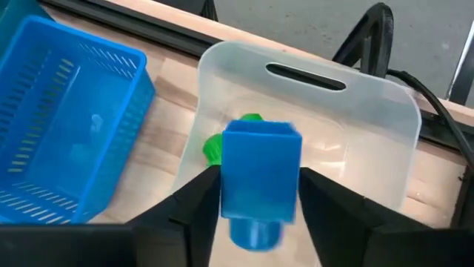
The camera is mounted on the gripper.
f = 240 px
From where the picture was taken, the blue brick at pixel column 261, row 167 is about 0.094 meters away.
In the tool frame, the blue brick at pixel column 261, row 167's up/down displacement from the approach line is 0.011 meters up.
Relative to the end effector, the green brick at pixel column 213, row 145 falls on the left.
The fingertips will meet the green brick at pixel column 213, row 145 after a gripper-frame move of 0.030 meters left, 0.022 meters down and 0.086 meters forward.
